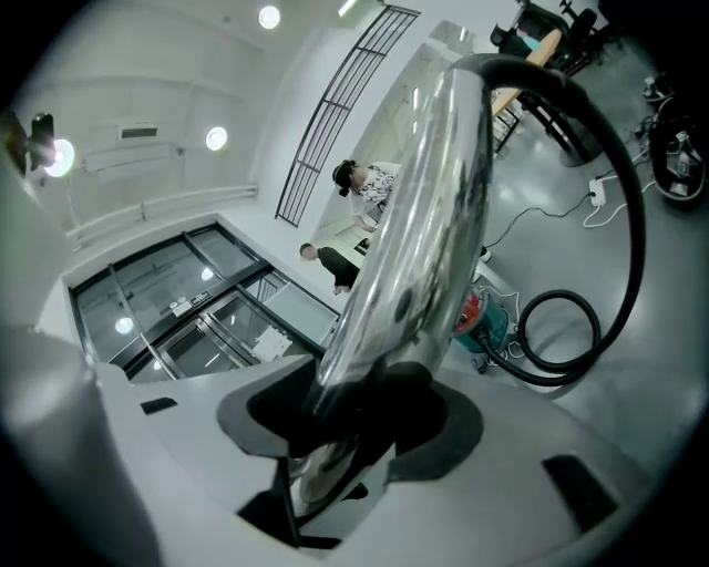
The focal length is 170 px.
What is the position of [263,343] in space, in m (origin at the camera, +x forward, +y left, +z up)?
(2.324, 1.342, -1.037)

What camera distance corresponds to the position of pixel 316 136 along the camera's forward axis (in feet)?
10.283

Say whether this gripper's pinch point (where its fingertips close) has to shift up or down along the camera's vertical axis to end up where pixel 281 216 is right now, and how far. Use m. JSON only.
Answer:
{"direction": "up", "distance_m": 1.768}

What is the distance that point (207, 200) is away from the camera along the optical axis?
3154mm

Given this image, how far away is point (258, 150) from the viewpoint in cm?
363.8

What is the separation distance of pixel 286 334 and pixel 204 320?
4.357 feet

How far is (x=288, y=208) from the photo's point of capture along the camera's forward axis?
4.227 metres

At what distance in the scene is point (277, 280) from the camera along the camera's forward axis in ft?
11.417

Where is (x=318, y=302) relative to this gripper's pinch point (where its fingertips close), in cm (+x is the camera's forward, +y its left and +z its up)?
(343.0, 66.9, -50.5)

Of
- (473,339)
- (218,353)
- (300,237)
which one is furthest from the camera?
(300,237)

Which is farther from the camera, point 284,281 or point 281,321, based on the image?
point 284,281

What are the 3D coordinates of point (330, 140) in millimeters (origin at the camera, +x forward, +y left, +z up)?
(3098, 426, 3041)

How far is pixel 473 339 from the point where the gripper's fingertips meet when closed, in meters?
0.909

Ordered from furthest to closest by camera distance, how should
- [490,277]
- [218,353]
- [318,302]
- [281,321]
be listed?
[318,302]
[281,321]
[218,353]
[490,277]

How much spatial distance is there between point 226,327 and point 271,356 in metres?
0.838

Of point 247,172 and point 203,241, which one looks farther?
point 247,172

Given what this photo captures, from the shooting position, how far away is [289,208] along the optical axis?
13.827 feet

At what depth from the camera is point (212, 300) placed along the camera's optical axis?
226.1 cm

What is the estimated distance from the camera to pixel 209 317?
2.109 metres

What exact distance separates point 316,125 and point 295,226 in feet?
8.571

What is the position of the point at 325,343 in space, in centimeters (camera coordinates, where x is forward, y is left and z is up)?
(291.5, 45.2, -122.2)

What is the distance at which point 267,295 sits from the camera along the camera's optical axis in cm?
308.5

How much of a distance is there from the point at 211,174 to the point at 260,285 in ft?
10.747

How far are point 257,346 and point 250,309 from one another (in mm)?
682

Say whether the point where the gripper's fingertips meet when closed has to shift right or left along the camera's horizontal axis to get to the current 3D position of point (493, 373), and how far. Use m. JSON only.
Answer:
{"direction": "right", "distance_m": 0.804}

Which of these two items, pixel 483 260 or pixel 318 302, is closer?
pixel 483 260

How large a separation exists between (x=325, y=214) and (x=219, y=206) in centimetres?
282.9
